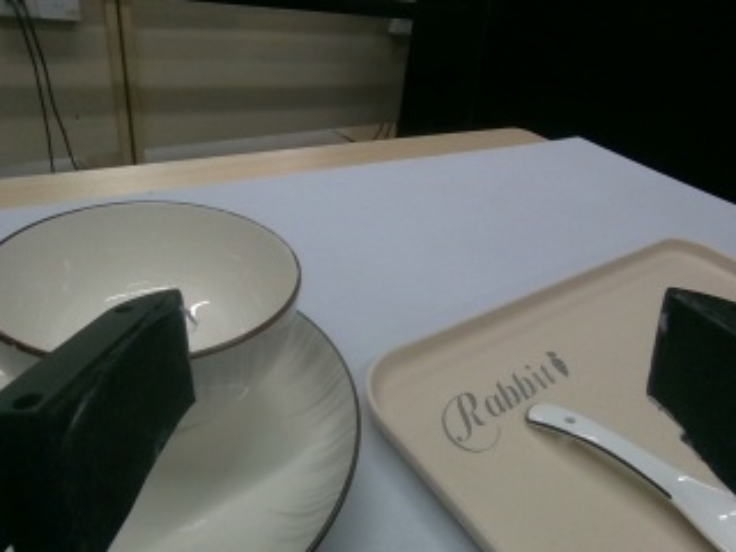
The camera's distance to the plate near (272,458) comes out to 20.5 cm.
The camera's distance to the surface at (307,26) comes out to 144.7 cm.
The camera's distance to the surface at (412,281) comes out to 34.1 cm.
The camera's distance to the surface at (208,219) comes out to 23.5 cm.
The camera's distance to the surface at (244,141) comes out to 153.1 cm.
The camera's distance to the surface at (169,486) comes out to 19.2 cm.
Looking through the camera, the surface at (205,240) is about 23.0 cm away.
